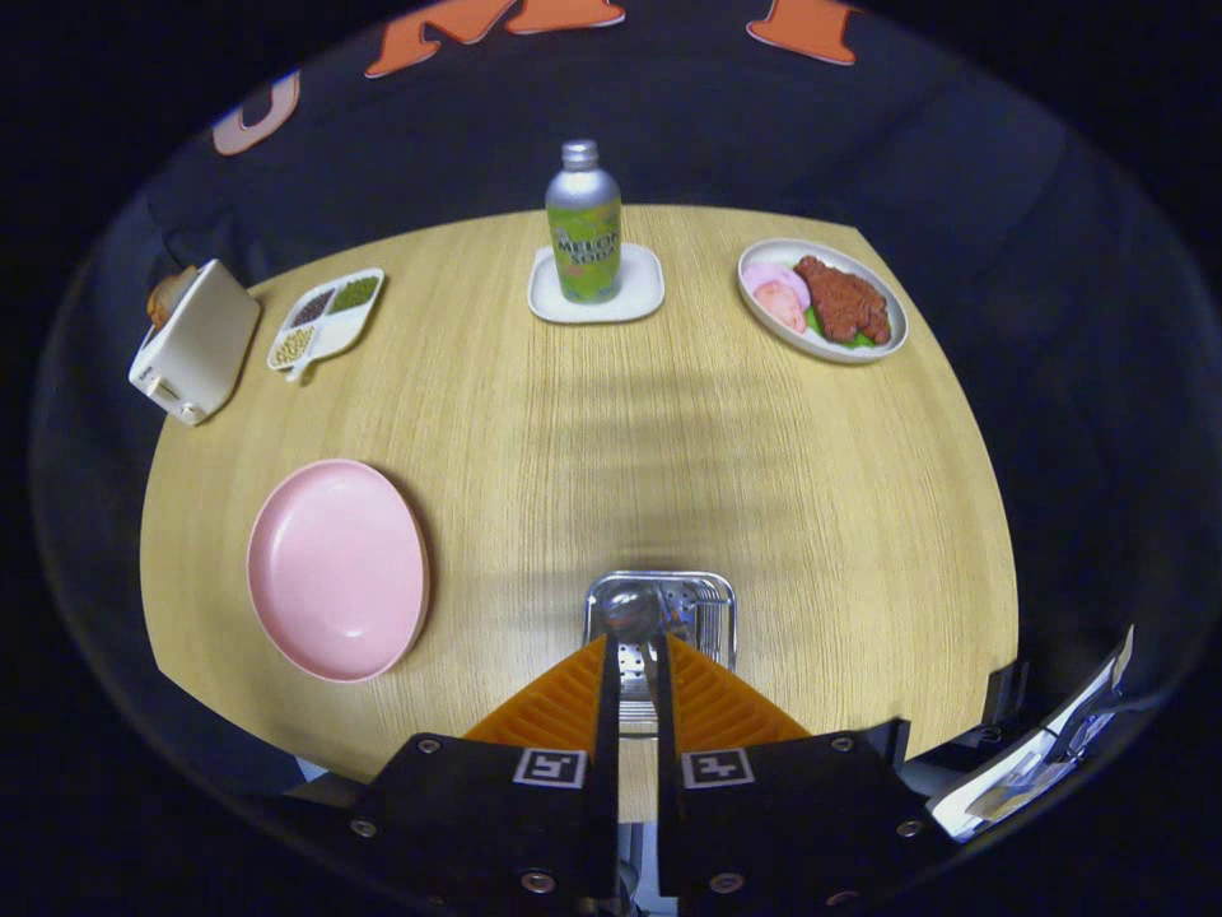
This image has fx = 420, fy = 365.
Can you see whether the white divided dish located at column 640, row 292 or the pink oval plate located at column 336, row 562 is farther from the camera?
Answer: The white divided dish.
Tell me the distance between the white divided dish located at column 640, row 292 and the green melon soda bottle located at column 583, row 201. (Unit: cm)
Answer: Around 15.0 cm.
